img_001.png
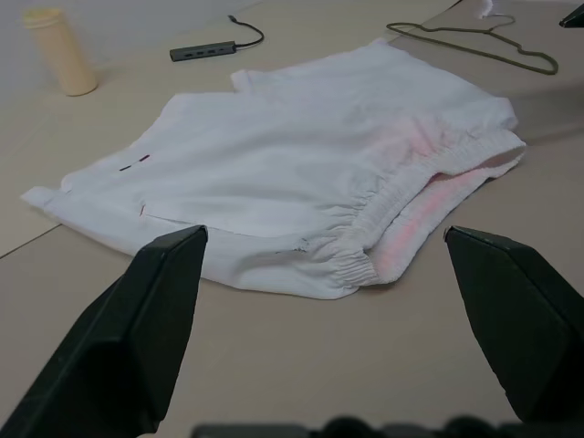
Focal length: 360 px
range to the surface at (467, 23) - 61 centimetres
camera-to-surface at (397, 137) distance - 37 centimetres
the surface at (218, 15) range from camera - 77 centimetres
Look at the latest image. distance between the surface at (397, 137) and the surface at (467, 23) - 41 centimetres
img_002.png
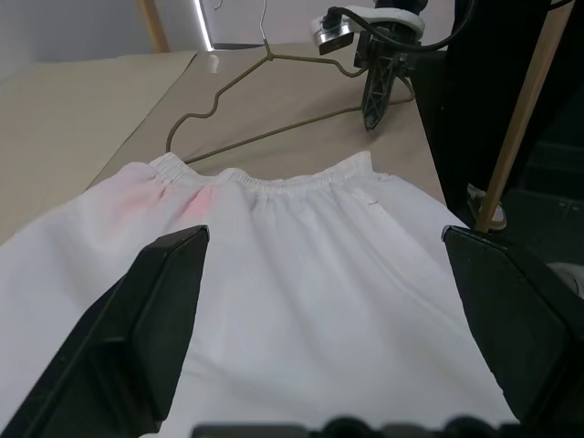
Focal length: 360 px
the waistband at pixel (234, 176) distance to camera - 36 centimetres
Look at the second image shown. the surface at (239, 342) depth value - 24 centimetres
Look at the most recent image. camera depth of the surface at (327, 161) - 39 centimetres
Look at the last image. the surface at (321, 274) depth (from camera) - 27 centimetres
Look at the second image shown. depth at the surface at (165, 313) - 7 centimetres
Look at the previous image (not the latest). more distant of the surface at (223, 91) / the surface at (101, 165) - the surface at (223, 91)
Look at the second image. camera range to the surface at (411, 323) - 23 centimetres
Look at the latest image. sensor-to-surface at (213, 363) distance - 23 centimetres
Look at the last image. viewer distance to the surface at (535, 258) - 8 centimetres
